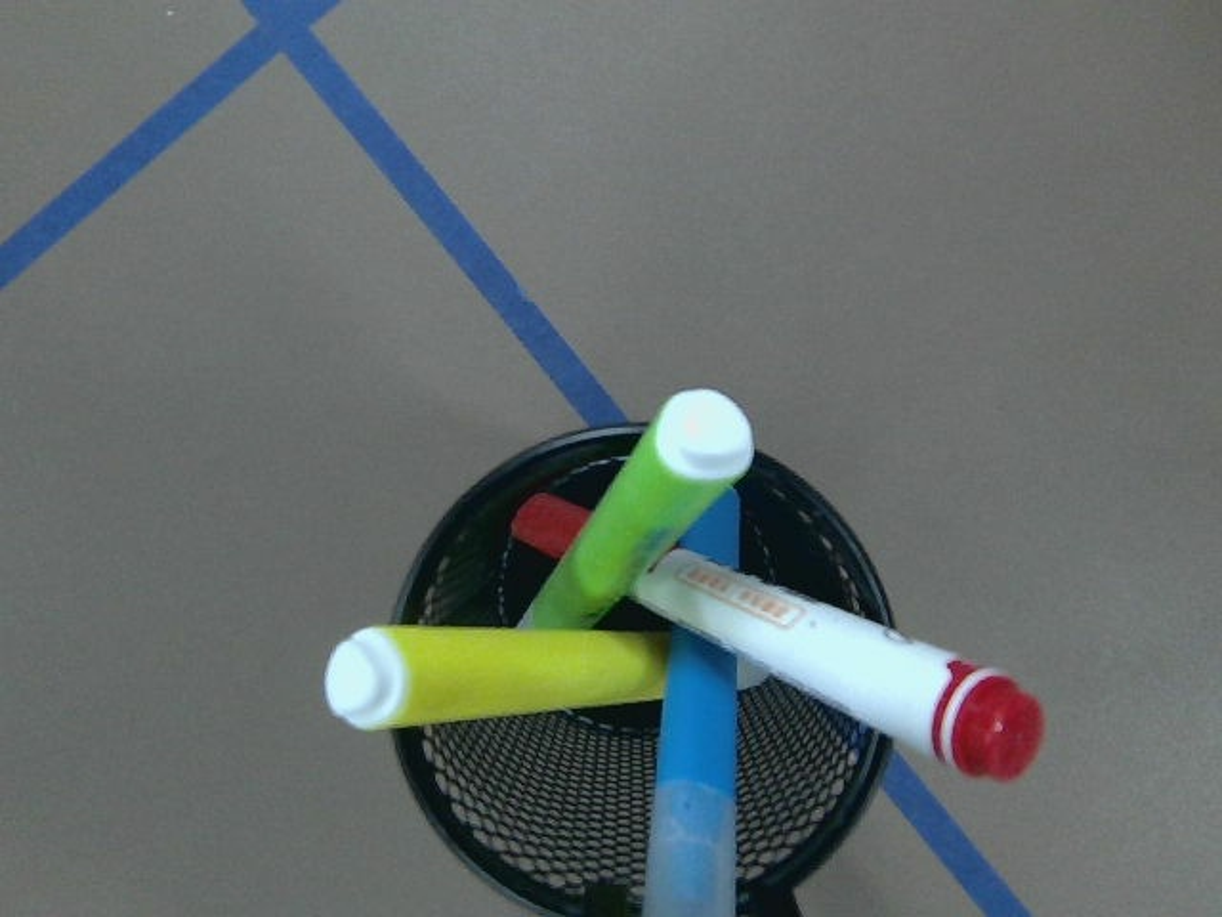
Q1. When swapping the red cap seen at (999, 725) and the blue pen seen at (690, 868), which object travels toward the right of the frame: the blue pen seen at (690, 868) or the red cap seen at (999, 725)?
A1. the blue pen

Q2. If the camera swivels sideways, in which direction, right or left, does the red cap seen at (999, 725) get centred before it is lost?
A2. right

